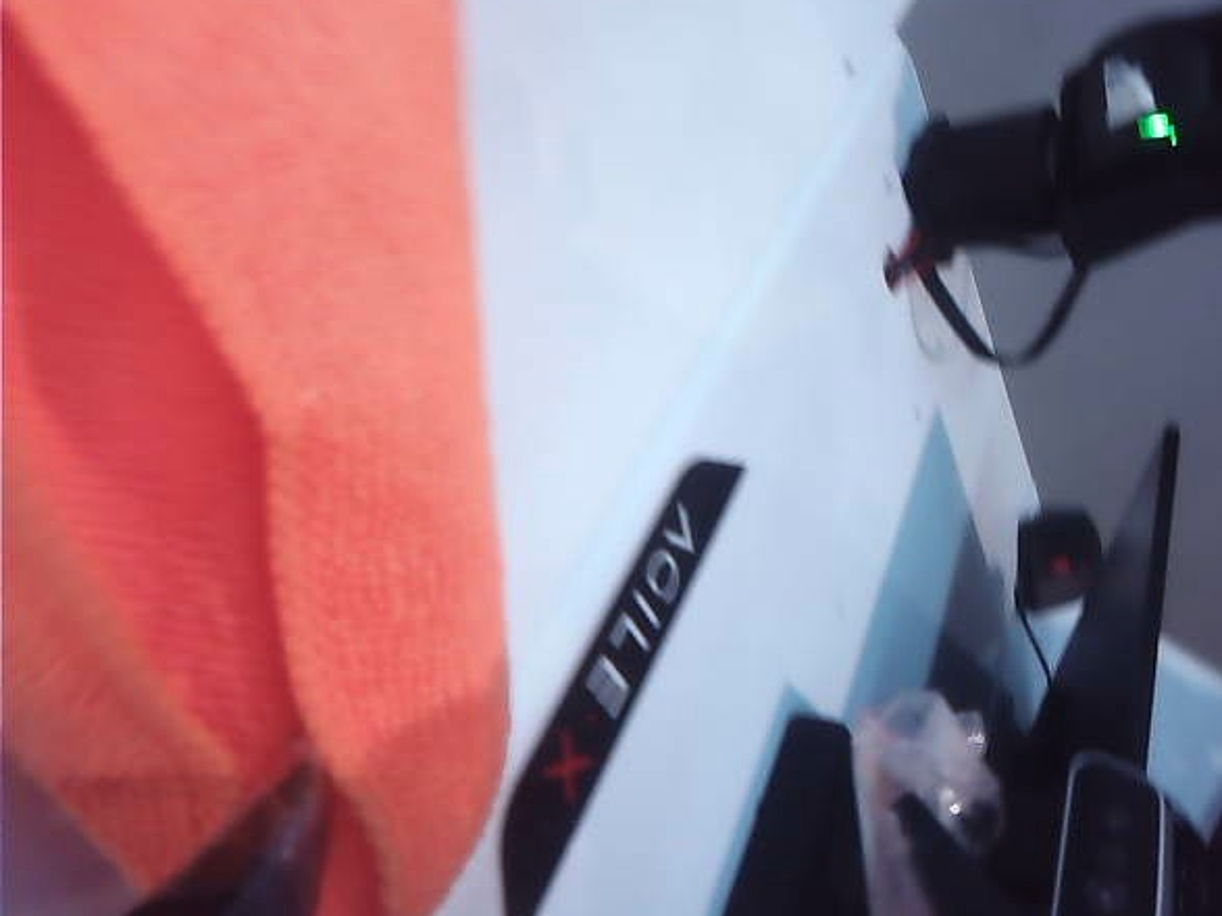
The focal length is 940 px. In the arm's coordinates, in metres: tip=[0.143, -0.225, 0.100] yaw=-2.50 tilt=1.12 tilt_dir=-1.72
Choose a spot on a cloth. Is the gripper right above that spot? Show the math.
Cloth: pixel (232, 400)
Where the gripper would land: (340, 757)
Offset right in the image ≈ -0.013 m
Offset up in the image ≈ 0.043 m
Image right, in the arm's axes = (cos(yaw), sin(yaw)) = (cos(-2.50), sin(-2.50)) = (-0.801, -0.598)
Image up, in the arm's axes = (-sin(yaw), cos(yaw)) = (0.598, -0.801)
Move = offset right * image right + offset up * image up = -0.013 * (-0.801, -0.598) + 0.043 * (0.598, -0.801) = (0.036, -0.027) m
Goal = tip + move = (0.143, -0.225) + (0.036, -0.027) = (0.179, -0.252) m
Length of the move = sqrt(0.036^2 + (-0.027)^2) = 0.045 m
Lined up (within 0.02 m)? 0.045 >= 0.02, so no
